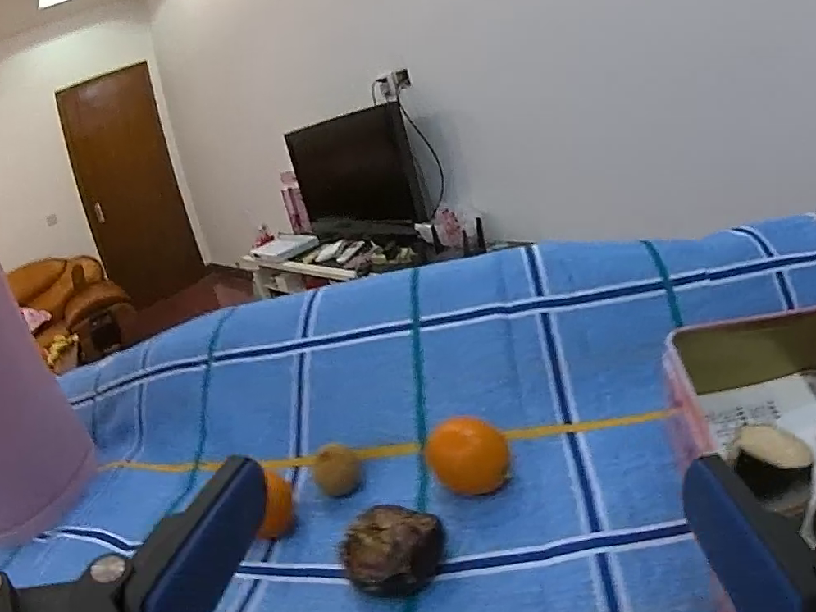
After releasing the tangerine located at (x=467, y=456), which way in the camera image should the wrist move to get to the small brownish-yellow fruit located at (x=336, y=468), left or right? left
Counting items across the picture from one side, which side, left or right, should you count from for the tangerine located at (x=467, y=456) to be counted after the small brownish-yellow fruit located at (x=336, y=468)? left
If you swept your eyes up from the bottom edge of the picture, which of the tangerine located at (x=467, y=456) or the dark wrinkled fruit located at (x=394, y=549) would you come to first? the dark wrinkled fruit
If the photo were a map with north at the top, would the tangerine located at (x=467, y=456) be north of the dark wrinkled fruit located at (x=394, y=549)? yes
